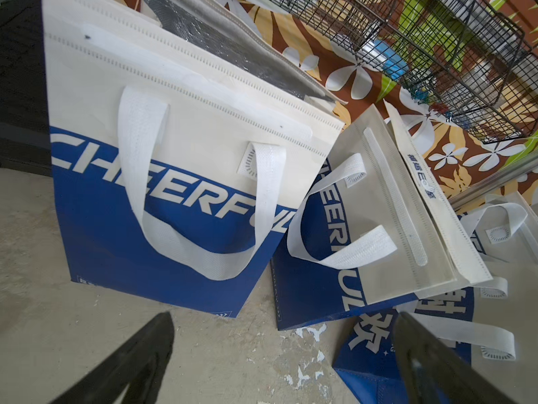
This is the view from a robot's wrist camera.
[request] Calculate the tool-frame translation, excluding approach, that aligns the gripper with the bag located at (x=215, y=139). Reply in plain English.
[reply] Before approaching the bag located at (x=215, y=139), the arm must first move 2.0 inches to the left and 2.0 inches up.
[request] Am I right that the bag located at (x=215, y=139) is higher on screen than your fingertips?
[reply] Yes.
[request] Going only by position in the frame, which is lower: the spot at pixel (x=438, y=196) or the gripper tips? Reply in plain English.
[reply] The gripper tips are lower in the frame.
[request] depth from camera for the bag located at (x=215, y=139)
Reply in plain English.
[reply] The image puts the bag located at (x=215, y=139) at a depth of 6.3 inches.
